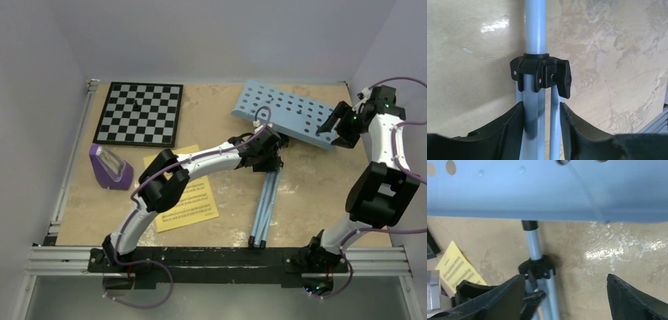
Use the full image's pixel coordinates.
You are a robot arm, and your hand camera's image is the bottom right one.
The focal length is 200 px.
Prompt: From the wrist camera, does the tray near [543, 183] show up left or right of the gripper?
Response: left

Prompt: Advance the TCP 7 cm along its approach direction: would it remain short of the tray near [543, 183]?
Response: yes

